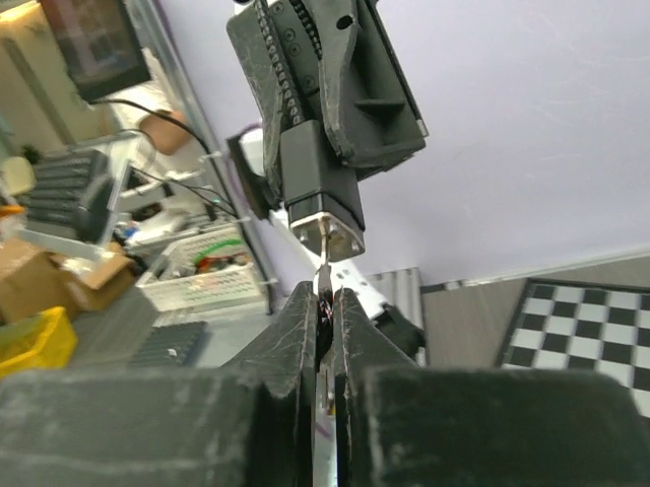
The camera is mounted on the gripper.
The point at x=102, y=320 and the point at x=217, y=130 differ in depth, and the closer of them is the point at x=217, y=130.
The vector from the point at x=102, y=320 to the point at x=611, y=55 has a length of 297 cm.
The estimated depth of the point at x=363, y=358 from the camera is 8 cm.
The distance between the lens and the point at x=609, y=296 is 62 cm.
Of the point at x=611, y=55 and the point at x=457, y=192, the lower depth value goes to the point at x=611, y=55.
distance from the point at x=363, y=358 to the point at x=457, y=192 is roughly 74 cm
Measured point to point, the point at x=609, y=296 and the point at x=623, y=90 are 32 cm apart.
